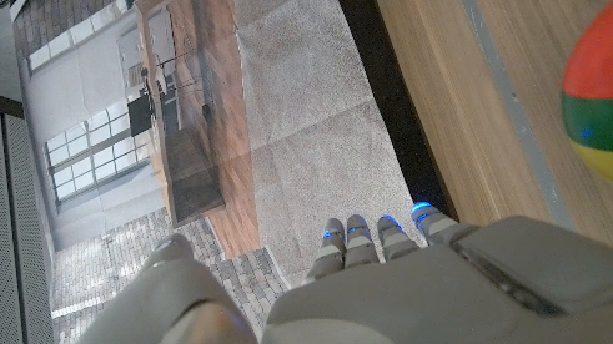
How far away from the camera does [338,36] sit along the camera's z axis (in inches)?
20.16

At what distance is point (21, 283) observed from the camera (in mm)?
996

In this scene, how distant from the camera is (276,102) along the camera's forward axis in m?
0.517

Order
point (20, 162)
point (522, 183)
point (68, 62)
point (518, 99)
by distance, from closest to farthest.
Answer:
point (518, 99), point (522, 183), point (68, 62), point (20, 162)

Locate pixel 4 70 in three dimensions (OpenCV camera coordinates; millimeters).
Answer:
(-1258, -389, 1085)

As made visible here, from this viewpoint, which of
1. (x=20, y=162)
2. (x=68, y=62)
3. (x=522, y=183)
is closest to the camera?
(x=522, y=183)

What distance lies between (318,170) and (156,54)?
436 mm

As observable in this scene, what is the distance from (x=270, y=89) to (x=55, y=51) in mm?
599

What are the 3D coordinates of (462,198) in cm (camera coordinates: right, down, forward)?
(21.5, 3.6, 40.2)

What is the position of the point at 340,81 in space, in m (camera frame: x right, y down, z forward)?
(0.056, -0.142, 0.498)

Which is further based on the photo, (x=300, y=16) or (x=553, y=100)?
(x=300, y=16)

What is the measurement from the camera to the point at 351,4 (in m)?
0.556

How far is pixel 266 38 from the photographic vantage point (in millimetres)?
545

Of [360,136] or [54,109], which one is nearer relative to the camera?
[360,136]

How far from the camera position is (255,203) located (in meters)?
0.493

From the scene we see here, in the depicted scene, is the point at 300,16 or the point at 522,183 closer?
the point at 522,183

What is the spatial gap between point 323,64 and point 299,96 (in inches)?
2.65

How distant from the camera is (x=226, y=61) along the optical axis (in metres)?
0.556

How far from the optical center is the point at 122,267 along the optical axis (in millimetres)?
530

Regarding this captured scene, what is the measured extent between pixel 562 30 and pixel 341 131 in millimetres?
318

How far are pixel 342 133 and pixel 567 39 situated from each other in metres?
0.318

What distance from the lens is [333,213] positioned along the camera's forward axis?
46.1 centimetres

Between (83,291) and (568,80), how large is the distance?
2.513ft
